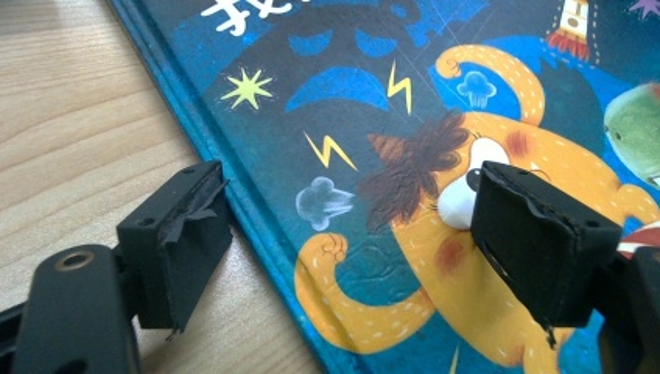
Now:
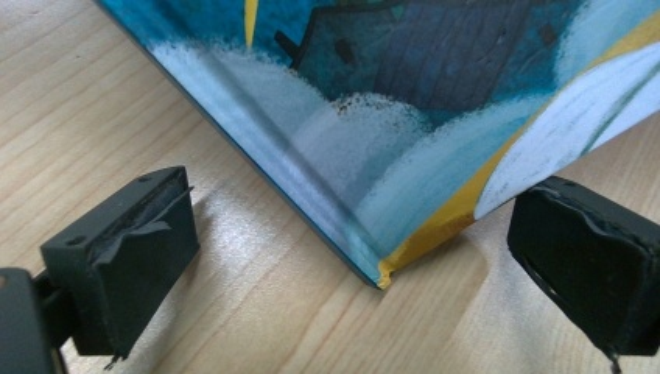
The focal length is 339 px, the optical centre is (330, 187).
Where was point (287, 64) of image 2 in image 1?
moved
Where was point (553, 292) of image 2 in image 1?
on the gripper
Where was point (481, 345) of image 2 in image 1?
out of view
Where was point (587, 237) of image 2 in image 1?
on the gripper
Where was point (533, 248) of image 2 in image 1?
on the gripper
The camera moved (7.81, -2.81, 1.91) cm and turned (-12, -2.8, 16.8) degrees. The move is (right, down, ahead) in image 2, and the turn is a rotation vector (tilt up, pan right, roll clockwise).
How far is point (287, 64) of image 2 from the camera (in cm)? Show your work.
Match in image 1: it moved, so can't triangulate
Estimated depth ≈ 8.1 cm
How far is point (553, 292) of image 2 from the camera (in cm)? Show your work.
Match in image 1: it moves with the camera, so can't triangulate
Estimated depth ≈ 7.6 cm
